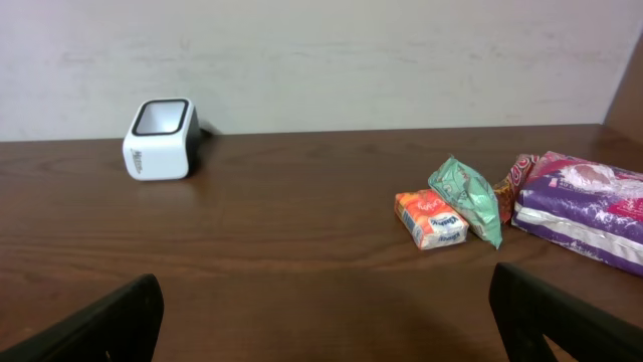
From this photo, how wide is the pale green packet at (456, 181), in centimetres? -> 4 centimetres.
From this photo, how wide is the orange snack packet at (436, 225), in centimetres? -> 5 centimetres.
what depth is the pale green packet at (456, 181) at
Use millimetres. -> 375 millimetres.
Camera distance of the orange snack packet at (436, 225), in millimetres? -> 340 millimetres.
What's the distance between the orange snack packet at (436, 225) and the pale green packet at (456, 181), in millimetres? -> 68 millimetres.
